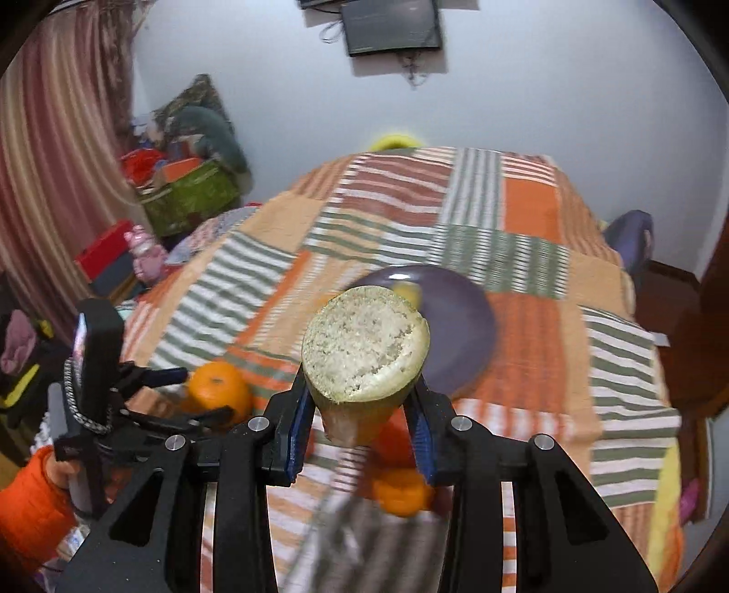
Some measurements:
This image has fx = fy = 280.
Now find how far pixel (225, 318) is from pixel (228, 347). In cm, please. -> 5.4 centimeters
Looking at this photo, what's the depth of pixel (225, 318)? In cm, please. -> 35.8 centimeters
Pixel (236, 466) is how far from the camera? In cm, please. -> 5.7 centimeters
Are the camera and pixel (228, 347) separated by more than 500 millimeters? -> nope
